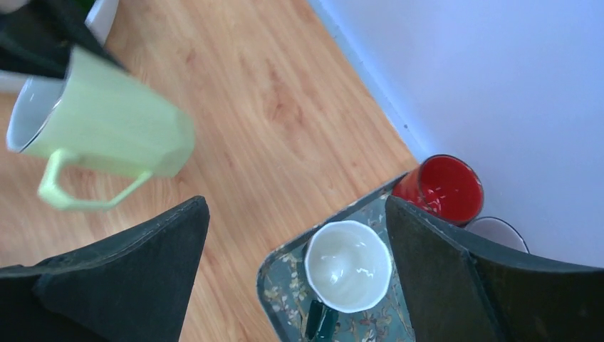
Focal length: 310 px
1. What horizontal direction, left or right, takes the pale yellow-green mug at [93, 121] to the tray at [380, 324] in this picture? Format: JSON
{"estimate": "right"}
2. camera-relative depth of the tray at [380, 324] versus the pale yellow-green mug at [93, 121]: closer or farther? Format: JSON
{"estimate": "farther"}
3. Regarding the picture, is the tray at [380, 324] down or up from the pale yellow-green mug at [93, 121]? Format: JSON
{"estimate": "down"}
